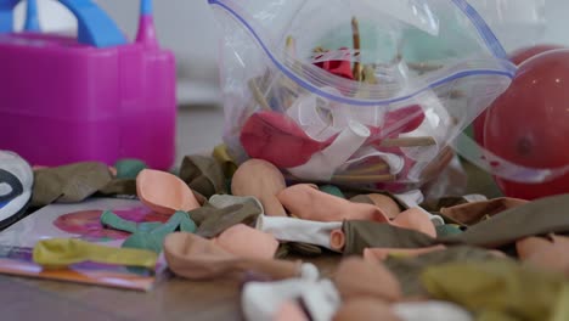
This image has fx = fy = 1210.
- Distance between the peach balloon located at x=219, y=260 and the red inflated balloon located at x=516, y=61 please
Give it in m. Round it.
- 0.34m
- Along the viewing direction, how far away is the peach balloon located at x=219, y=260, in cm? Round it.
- 76cm
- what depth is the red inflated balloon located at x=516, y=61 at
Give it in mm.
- 972mm
